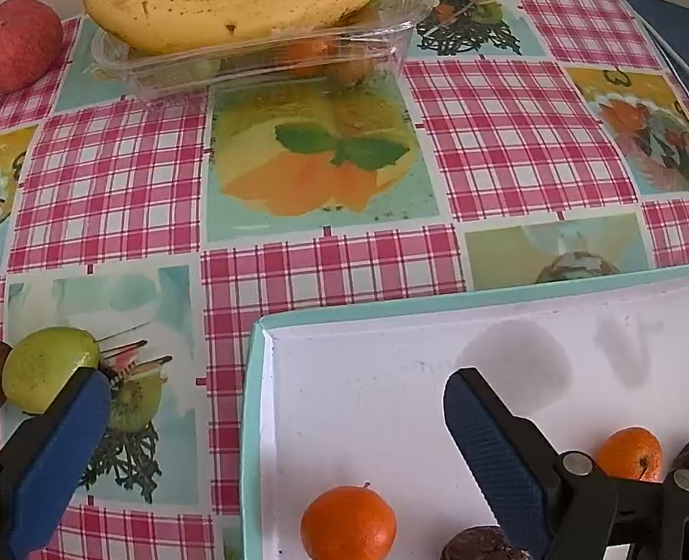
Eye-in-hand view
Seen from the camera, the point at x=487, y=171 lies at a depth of 205mm.
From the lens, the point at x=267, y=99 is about 224mm away.
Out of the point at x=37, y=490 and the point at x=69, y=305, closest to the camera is the point at x=37, y=490.
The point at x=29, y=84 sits 241mm from the camera.
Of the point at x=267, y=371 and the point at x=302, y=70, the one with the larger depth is the point at x=302, y=70.
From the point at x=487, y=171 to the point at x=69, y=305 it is 214mm.
